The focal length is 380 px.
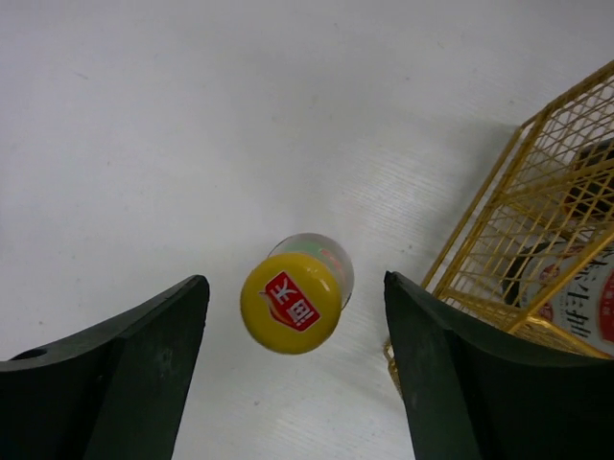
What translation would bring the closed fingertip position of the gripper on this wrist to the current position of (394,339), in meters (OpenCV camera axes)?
(0.035, 0.018, -0.017)

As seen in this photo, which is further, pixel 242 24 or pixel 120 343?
pixel 242 24

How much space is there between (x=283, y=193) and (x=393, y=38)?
15.8cm

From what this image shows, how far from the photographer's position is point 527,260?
0.241m

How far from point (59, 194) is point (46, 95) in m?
0.088

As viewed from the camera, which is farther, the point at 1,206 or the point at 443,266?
the point at 1,206

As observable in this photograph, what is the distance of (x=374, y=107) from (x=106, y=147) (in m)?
0.230

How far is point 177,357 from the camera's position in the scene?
116 millimetres

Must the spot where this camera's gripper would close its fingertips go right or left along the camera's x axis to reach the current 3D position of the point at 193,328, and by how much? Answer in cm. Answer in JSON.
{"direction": "left", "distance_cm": 3.5}

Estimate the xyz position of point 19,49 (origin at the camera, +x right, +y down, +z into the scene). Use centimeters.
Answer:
(-25.6, -16.2, 33.2)

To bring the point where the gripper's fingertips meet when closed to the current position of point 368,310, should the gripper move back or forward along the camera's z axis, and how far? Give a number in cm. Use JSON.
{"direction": "forward", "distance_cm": 15.7}

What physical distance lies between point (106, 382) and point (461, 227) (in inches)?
11.09

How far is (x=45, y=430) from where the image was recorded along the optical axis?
6.1 cm

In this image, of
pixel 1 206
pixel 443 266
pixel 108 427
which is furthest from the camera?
pixel 1 206

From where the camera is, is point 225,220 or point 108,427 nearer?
point 108,427

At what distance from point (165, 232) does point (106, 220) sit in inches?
2.11

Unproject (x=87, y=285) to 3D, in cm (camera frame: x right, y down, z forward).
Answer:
(-18.8, 4.5, 32.0)

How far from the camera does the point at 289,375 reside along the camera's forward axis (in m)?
0.307

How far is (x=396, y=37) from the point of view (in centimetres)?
31.4

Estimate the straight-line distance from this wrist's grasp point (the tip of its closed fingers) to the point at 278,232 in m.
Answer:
0.166

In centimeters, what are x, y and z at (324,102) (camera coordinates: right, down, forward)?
(1.3, -10.9, 31.5)

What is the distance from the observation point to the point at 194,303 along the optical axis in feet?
0.440

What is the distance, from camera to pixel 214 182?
0.317 m

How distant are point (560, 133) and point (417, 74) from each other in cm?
12.1

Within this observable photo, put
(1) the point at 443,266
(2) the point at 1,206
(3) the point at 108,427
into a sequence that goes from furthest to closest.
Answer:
(2) the point at 1,206, (1) the point at 443,266, (3) the point at 108,427

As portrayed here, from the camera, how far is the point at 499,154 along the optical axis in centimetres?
30.5

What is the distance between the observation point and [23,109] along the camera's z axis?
0.330 metres
